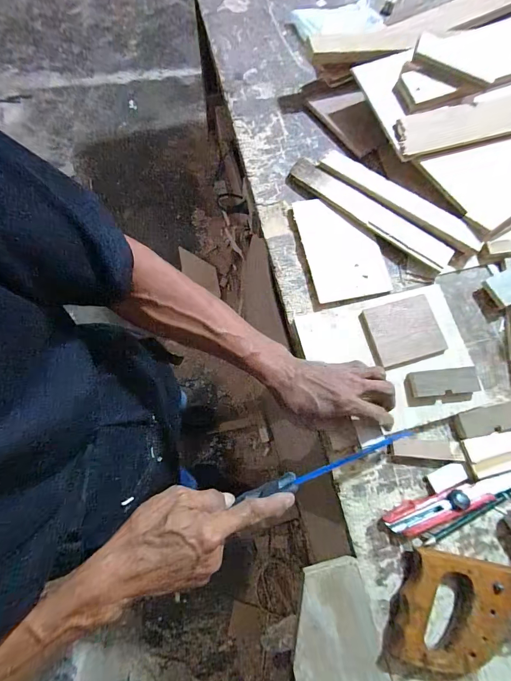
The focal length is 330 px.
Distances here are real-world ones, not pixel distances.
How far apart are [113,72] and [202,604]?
2499 millimetres

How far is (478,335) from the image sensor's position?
464 millimetres

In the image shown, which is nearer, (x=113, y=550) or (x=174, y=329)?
(x=113, y=550)

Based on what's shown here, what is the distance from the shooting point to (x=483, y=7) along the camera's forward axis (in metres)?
0.57

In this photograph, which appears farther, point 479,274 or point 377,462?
point 479,274

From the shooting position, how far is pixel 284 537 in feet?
3.69

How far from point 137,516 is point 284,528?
1.00m

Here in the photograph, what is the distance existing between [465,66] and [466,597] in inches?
27.87

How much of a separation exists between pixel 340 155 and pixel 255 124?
157 mm

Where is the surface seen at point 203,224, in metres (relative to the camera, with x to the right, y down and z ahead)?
(-0.235, -0.527, 1.463)

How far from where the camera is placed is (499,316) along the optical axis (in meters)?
0.47

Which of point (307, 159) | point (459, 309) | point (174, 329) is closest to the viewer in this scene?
point (174, 329)

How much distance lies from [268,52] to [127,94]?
5.070 ft

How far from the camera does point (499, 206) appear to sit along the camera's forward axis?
0.52 meters

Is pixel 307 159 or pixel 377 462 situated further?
pixel 307 159

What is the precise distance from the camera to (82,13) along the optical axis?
184.1 cm

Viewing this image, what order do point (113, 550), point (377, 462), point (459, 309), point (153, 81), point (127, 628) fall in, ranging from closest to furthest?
point (113, 550), point (377, 462), point (459, 309), point (127, 628), point (153, 81)

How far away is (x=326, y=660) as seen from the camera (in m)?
0.37

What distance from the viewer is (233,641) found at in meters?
1.08

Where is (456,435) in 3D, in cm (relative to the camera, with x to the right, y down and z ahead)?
(25.8, 12.2, 42.6)

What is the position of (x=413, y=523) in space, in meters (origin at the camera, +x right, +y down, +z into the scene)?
(0.186, 0.214, 0.392)

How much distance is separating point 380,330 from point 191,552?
12.89 inches

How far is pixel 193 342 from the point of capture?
34.9 centimetres
